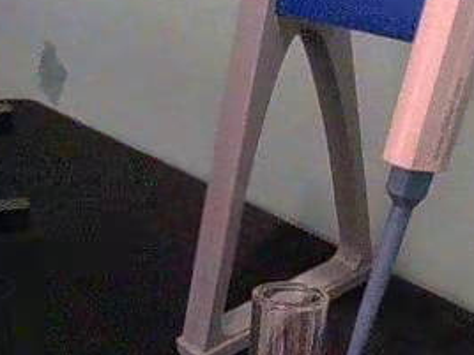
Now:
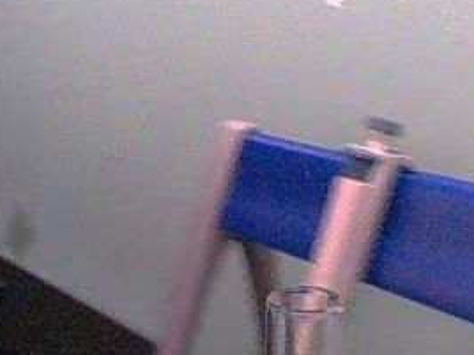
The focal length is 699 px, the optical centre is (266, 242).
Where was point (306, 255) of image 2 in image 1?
[400, 31]
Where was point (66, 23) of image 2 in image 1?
out of view
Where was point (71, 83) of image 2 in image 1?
out of view
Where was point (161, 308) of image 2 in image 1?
[213, 144]
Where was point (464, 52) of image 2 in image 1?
out of view
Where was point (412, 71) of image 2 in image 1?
out of view
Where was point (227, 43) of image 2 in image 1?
out of view
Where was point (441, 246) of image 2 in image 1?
out of view
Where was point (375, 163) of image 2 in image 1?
out of view
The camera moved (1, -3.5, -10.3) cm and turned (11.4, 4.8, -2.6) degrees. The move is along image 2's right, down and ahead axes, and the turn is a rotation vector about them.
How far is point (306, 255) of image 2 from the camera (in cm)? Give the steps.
Same point in image 1: (400, 31)
Lens distortion: small
Without the rotation = (400, 31) rotated by (-11.4, -4.8, 2.6) degrees = (342, 182)
Parallax in y = 182 - 255 = -73 px
Pixels from centre = 182 - 242 = -60 px
Depth = (focal length * move down - pixels from centre * move ahead) / parallax = (699 * (-3.5) - (-60) * (-10.3)) / (-73) = (-2446.5 - 618) / (-73) = -3064.5 / (-73) = 42.0 cm
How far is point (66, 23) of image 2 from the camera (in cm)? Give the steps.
Same point in image 1: out of view, so can't triangulate
Estimated depth ≈ 76.4 cm
